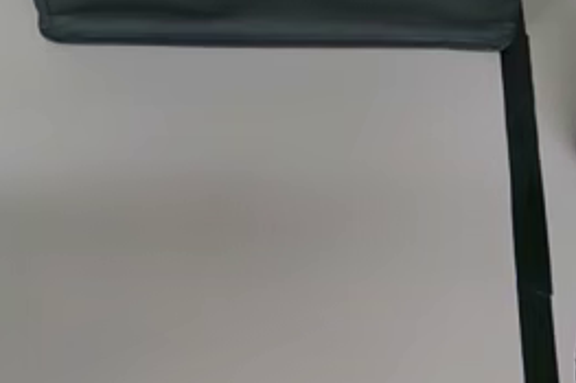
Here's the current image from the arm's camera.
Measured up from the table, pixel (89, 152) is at 0.0 cm.
